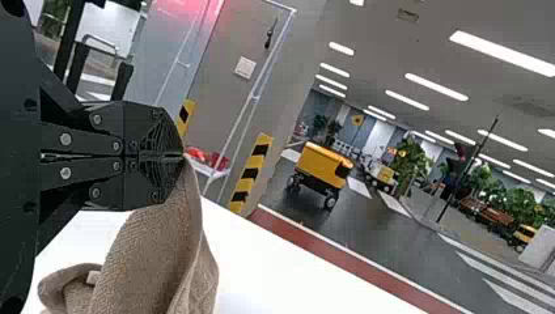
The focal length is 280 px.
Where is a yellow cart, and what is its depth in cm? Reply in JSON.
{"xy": [322, 168], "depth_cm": 392.9}
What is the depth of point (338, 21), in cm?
249.5
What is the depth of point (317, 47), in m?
2.13
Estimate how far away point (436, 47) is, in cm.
398.5
